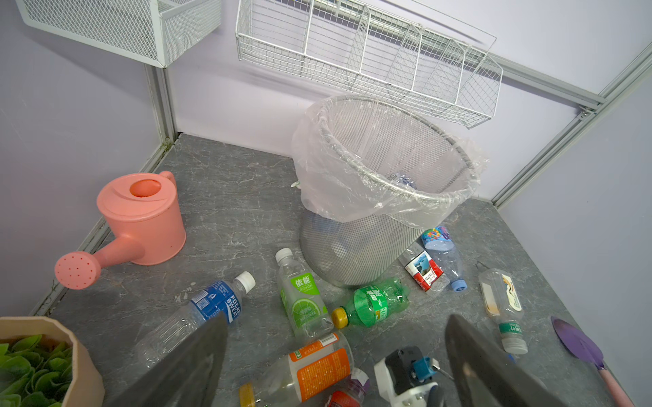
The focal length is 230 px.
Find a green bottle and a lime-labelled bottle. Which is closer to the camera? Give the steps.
Green bottle: at (379, 300), depth ≈ 41.4 cm
Lime-labelled bottle: at (306, 311), depth ≈ 36.8 cm
Comparison: 36.8 < 41.4
Answer: lime-labelled bottle
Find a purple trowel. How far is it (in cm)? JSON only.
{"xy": [578, 342], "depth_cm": 53.4}
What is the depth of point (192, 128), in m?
0.664
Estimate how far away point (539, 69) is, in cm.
60.8
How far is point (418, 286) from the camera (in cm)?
53.4
